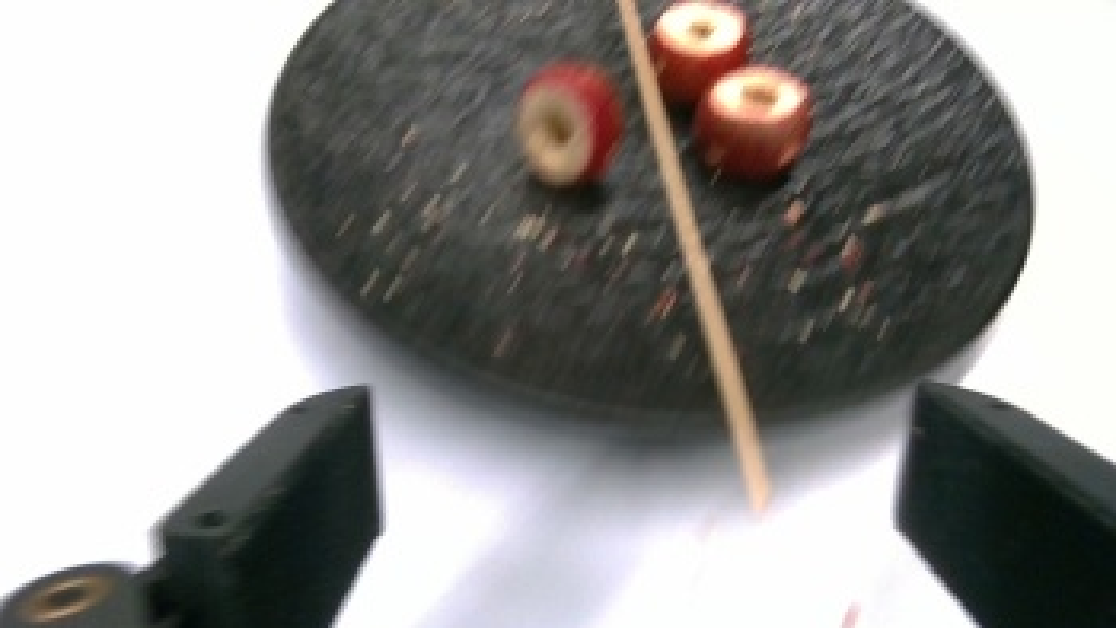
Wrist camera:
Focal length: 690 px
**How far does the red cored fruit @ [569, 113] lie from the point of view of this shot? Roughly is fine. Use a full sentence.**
Relative to the camera, the red cored fruit @ [569, 113] sits at a depth of 18 centimeters.

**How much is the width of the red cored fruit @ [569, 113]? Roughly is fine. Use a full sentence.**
The red cored fruit @ [569, 113] is approximately 3 centimeters in width.

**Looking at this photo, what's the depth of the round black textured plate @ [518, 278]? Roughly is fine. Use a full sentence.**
The round black textured plate @ [518, 278] lies at roughly 17 centimeters from the camera.

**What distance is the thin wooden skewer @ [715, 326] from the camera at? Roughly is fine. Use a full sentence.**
Relative to the camera, the thin wooden skewer @ [715, 326] sits at a depth of 17 centimeters.

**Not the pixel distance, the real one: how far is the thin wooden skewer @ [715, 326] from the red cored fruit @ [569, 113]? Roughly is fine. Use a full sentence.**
As the crow flies, the thin wooden skewer @ [715, 326] to the red cored fruit @ [569, 113] is 7 centimeters.

